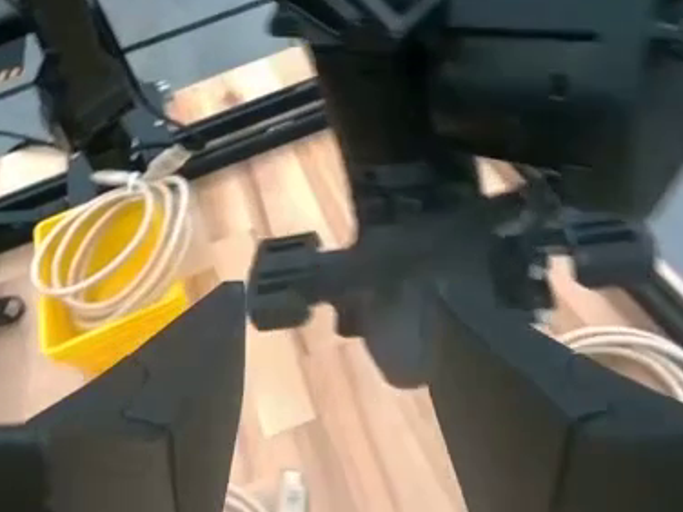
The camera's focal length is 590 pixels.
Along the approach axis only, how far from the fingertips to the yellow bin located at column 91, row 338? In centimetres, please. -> 28.9
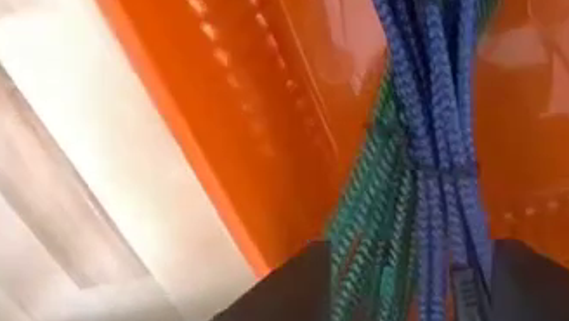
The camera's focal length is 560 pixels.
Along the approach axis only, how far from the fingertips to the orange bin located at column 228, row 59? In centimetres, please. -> 4.8
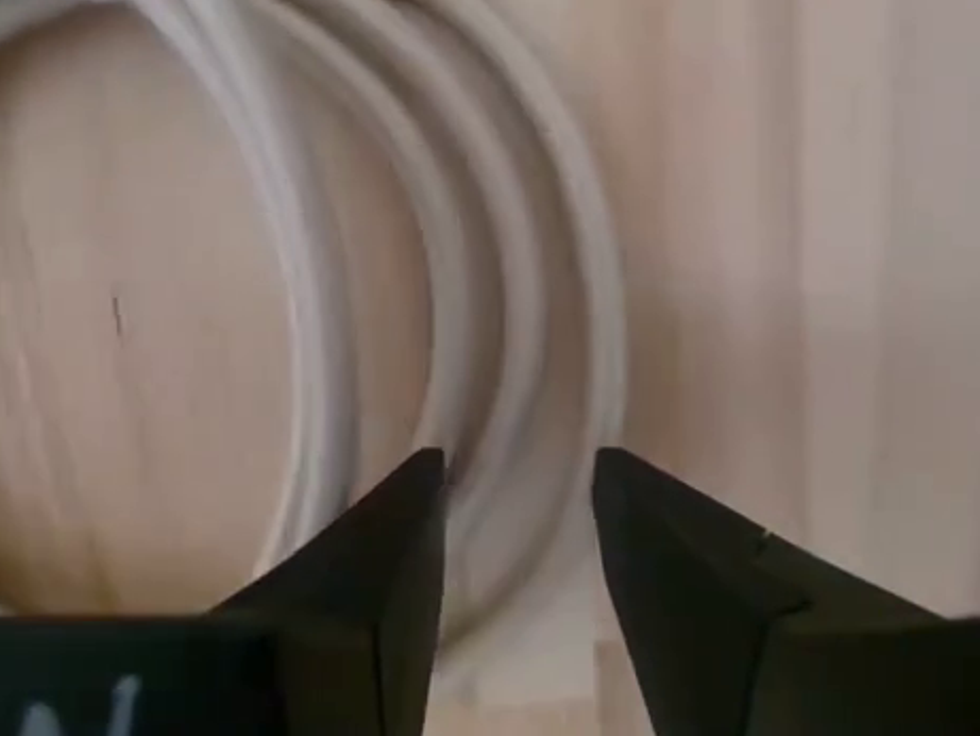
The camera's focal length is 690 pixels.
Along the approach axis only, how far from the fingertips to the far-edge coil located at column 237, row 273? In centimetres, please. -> 0.9
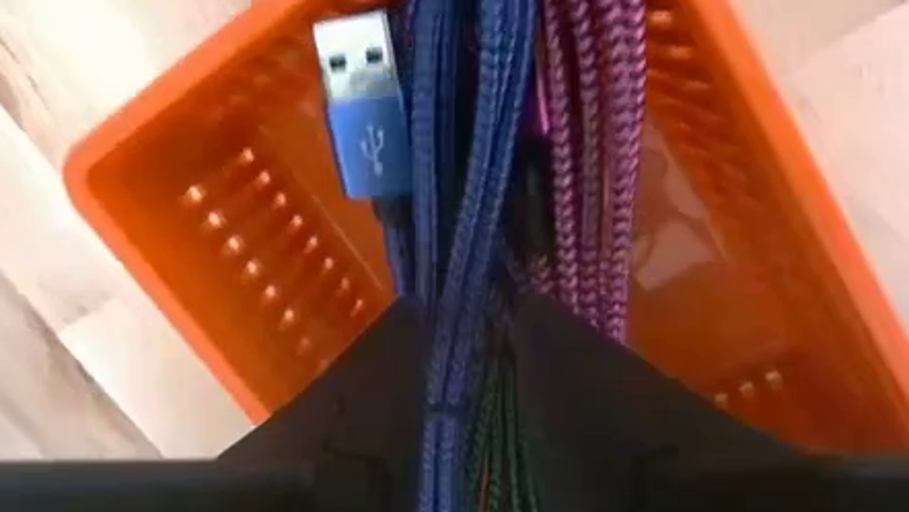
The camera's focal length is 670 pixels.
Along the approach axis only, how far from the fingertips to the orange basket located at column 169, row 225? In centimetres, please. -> 3.1
